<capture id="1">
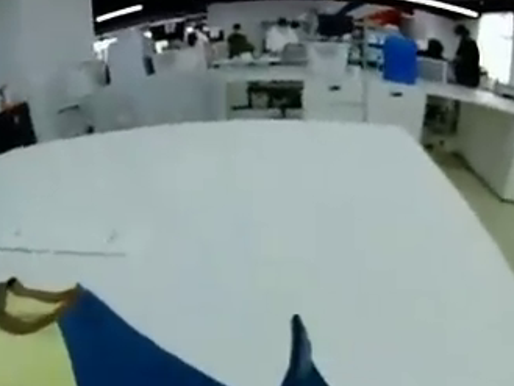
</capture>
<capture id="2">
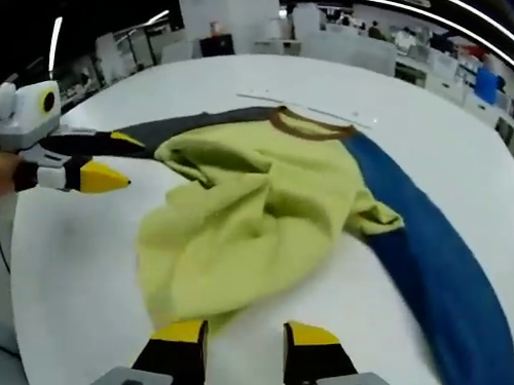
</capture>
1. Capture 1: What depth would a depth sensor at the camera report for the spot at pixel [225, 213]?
The spot at pixel [225, 213] sits about 42.7 cm away.
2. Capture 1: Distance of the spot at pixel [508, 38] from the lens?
Roughly 381.7 cm.
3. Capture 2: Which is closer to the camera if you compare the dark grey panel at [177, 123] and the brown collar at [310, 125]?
That's the brown collar.
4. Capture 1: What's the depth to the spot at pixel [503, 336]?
21.1 cm.
